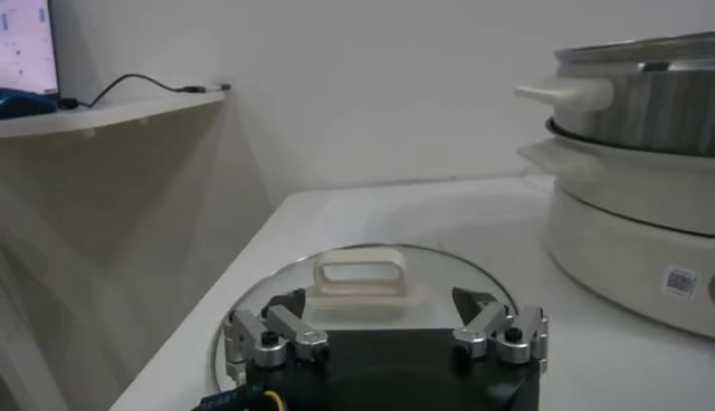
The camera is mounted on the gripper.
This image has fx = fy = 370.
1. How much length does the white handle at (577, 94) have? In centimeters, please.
I'd put the white handle at (577, 94) at 8.3 centimeters.
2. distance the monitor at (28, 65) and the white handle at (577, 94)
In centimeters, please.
About 88.0 centimeters apart.
